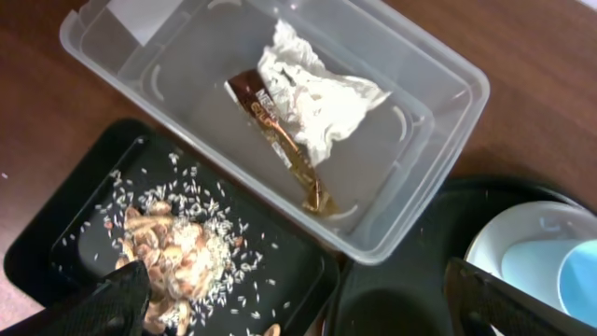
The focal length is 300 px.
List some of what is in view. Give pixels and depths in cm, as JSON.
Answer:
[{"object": "beige scraps", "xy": [173, 252], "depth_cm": 30.4}, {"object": "brown wrapper", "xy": [280, 140], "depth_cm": 30.8}, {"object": "white napkin", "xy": [317, 93], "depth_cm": 30.9}, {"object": "black tray", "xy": [289, 274], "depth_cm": 31.9}]

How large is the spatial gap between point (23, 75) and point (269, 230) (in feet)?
1.072

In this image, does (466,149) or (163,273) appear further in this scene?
(466,149)

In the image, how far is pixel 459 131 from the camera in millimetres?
251

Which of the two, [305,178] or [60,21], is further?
[60,21]

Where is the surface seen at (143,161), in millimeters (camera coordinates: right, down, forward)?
(-168, -8, 325)

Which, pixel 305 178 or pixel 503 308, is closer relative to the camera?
pixel 503 308

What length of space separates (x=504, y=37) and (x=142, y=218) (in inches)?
18.61

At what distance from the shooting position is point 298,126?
0.308 m

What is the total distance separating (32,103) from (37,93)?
1.2 cm

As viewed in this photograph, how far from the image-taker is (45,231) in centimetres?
29.8

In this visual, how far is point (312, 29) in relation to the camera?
0.348 m

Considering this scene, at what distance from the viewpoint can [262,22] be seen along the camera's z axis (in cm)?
35.7

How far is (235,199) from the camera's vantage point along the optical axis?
0.325 meters

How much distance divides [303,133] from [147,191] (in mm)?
176

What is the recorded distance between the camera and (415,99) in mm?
339

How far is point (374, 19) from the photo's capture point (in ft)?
0.881

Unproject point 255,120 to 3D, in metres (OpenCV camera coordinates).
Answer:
(-0.046, -0.050, 0.313)
